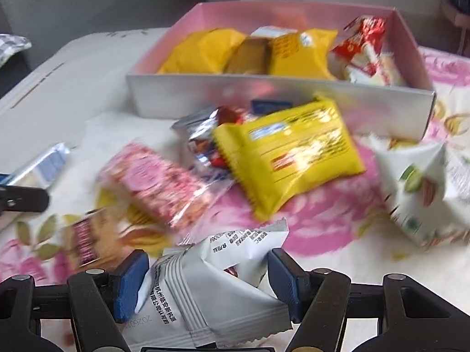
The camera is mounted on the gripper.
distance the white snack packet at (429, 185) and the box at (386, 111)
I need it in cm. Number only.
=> 8.9
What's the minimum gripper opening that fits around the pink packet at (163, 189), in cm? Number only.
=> 3.6
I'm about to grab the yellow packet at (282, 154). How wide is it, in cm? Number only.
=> 5.4
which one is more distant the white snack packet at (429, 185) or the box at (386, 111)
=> box
